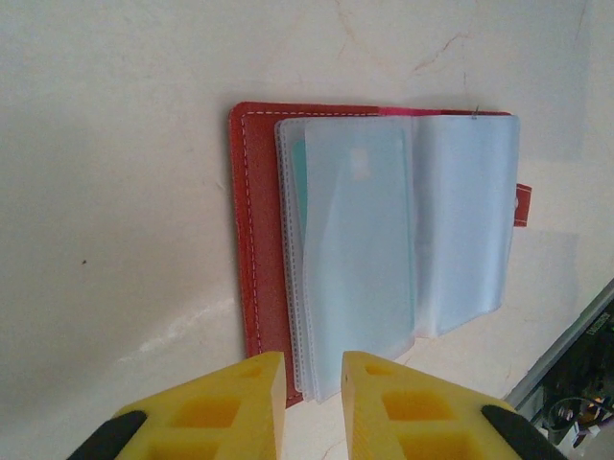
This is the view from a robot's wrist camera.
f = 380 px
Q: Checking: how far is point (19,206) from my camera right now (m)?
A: The depth is 0.085 m.
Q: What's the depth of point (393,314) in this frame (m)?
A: Estimated at 0.150 m.
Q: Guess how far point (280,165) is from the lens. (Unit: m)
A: Close to 0.117 m.
